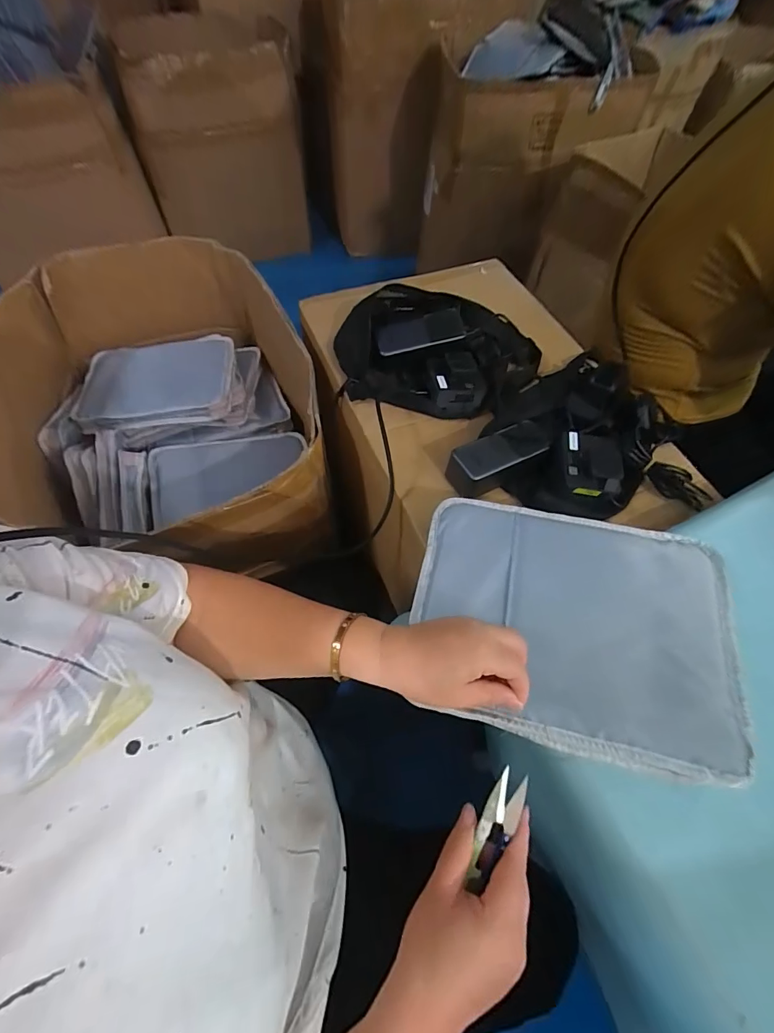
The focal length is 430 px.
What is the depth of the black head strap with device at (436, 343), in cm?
65.2
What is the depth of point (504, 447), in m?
0.543
